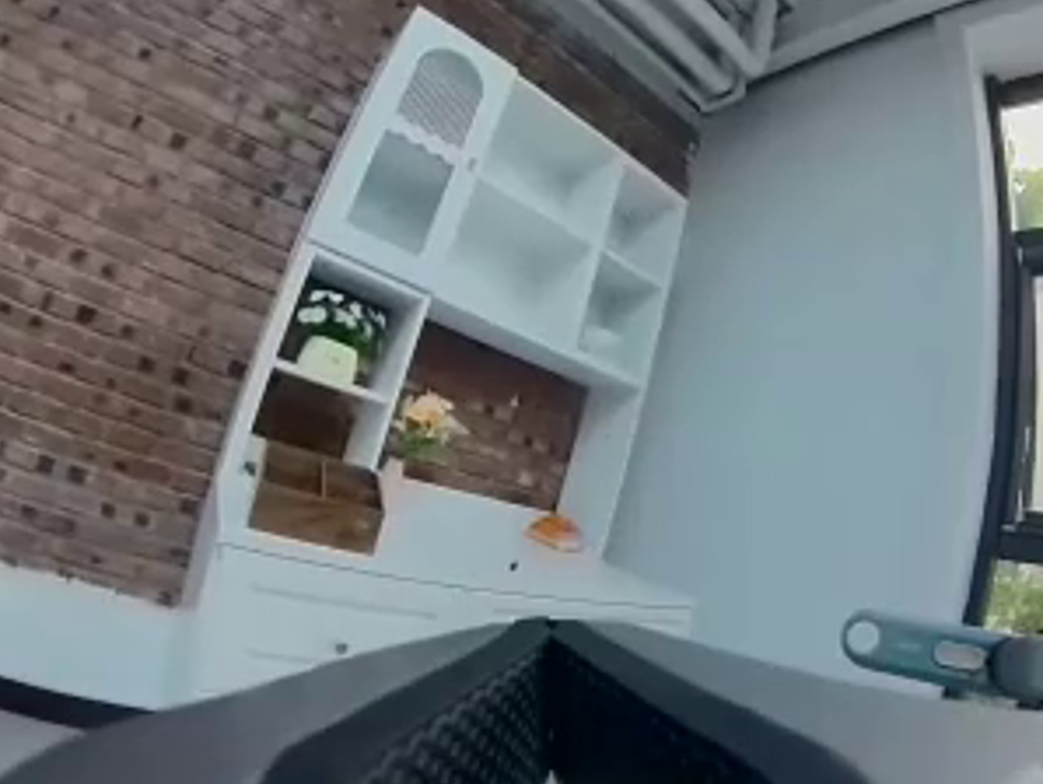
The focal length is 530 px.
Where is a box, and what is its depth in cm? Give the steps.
Location: (313, 498)
Edge pixels: (257, 484), (383, 515)
Size in the image = sqrt((383 - 257)**2 + (515 - 484)**2) = 130 px
Actual size ~ 18.9 cm
Distance = focal length * actual size / size in the image = 530 * 18.9 / 130 = 77.1 cm
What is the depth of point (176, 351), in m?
1.11
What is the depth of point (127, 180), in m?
1.02
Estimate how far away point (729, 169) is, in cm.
205.6
